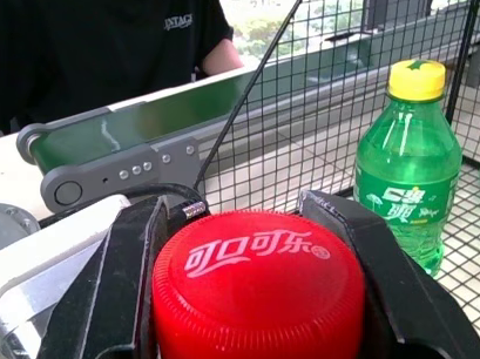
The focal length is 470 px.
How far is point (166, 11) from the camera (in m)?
0.805
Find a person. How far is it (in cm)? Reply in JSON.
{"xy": [65, 17], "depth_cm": 71.0}
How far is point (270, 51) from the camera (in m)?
0.329
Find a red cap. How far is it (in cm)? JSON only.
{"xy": [257, 315], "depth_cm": 5.9}
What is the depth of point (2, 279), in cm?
11.9
